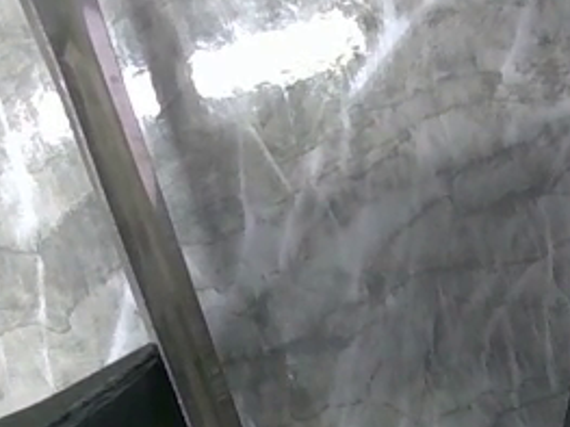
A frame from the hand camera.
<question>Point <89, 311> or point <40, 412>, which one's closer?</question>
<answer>point <40, 412></answer>
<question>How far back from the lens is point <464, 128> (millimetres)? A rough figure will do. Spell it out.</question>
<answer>one hundred forty-one millimetres</answer>
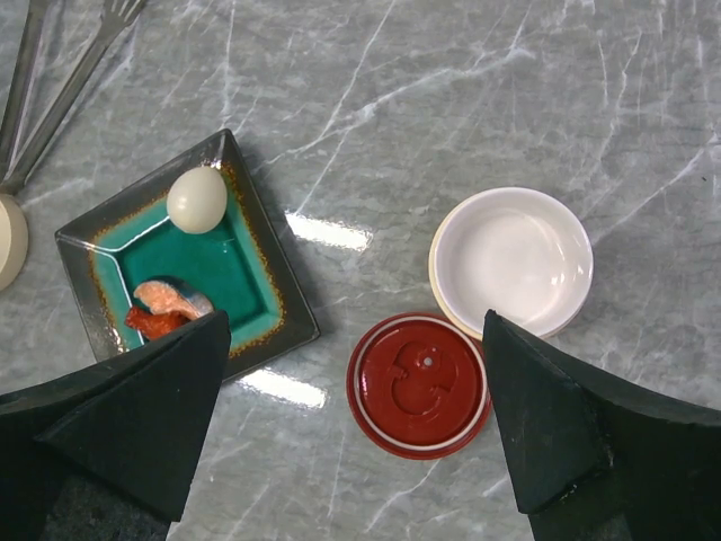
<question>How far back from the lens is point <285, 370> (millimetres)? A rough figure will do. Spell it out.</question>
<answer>three hundred ninety-six millimetres</answer>
